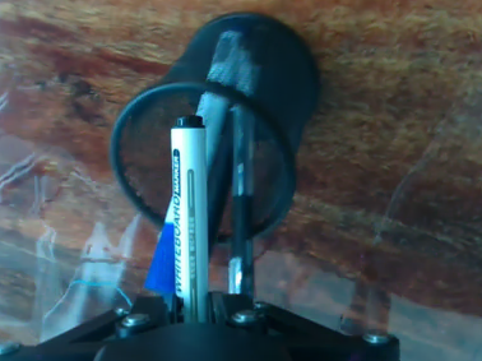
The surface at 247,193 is 4 in above the table.
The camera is 12 in above the table.
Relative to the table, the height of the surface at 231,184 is 3 in.
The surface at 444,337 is 0 in above the table.
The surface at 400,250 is 0 in above the table.
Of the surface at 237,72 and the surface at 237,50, the surface at 237,50 is lower.
